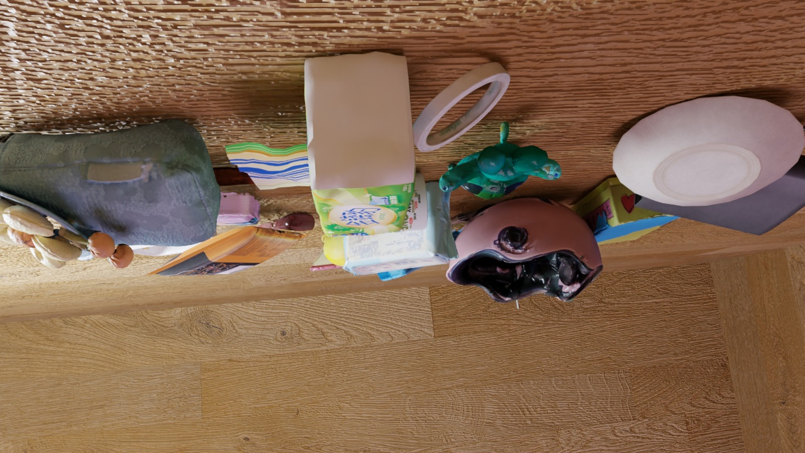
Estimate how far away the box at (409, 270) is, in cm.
114.9
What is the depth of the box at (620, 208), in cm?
96.9
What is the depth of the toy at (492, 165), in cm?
63.3
